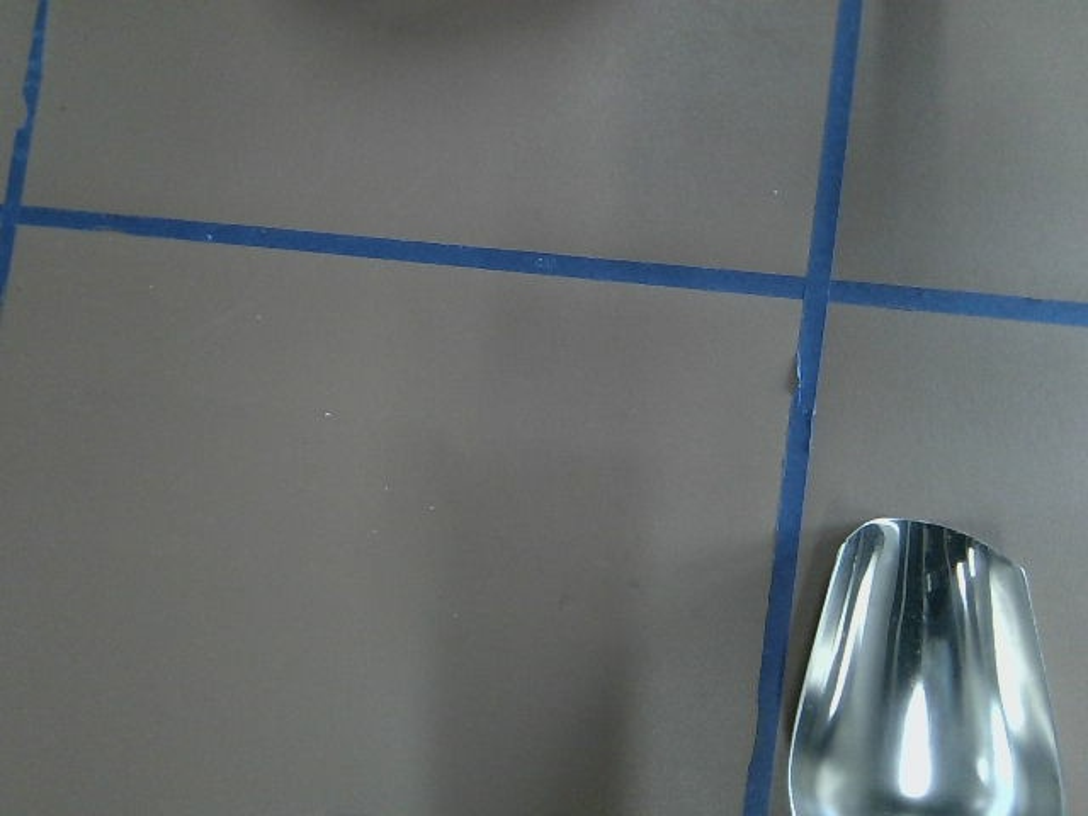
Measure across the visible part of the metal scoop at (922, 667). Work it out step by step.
True span ≈ 9.1 cm
Edge pixels: (806, 667), (1042, 667)
Apparent span = 1042 - 806 = 236 px
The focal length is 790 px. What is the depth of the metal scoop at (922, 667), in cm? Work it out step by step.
Distance = focal length * true span / apparent span = 790 * 9.1 / 236 = 30.5 cm
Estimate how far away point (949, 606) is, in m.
0.313
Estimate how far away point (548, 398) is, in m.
0.356
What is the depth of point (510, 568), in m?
0.353
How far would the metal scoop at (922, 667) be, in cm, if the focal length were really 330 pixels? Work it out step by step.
Distance = focal length * true span / apparent span = 330 * 9.1 / 236 = 12.7 cm
